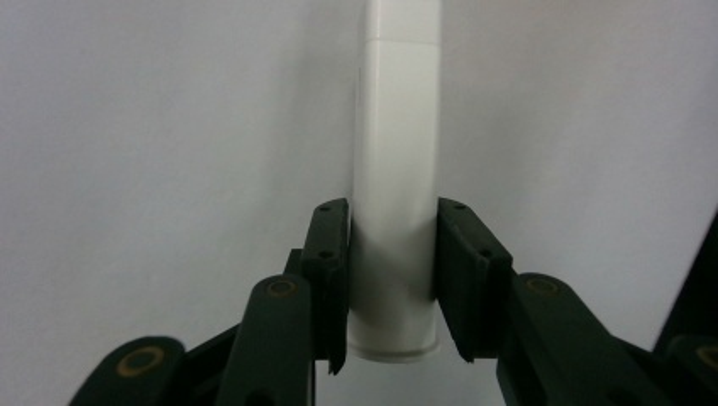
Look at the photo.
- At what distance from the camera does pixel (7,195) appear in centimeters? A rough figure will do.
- The distance between the lens and pixel (7,195) is 11 cm.
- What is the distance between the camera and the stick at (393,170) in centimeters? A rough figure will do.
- From the lens, the stick at (393,170) is about 8 cm away.
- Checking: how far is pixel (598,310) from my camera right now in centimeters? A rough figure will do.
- Pixel (598,310) is at a depth of 15 cm.
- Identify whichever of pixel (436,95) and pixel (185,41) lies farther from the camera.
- Given pixel (436,95) and pixel (185,41), the farther one from the lens is pixel (185,41).
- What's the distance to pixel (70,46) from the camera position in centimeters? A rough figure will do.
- The photo places pixel (70,46) at a depth of 11 cm.
